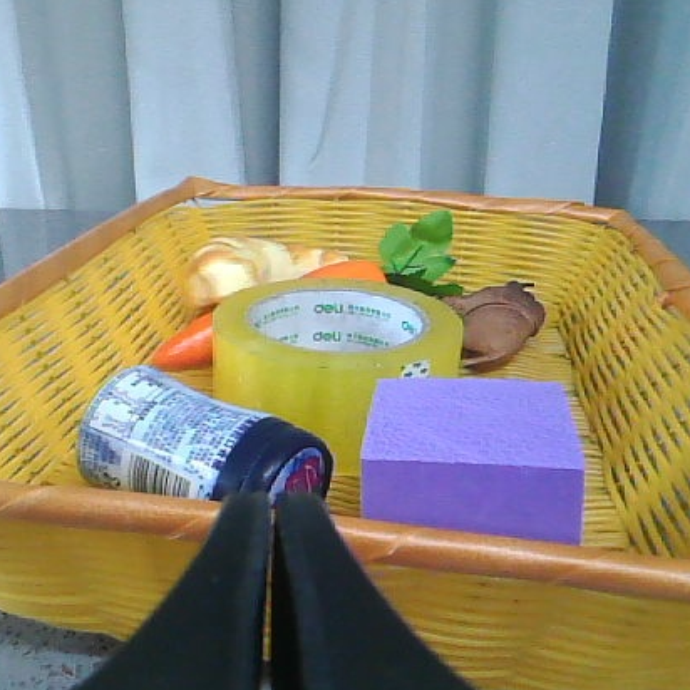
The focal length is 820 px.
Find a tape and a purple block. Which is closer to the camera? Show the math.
Tape: at (297, 375), depth ≈ 32.0 cm
Purple block: at (464, 454), depth ≈ 23.5 cm
Depths: 23.5 < 32.0
Closer to the camera: purple block
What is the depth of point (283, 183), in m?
0.74
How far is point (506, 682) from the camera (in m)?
0.22
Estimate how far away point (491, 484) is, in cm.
23.1
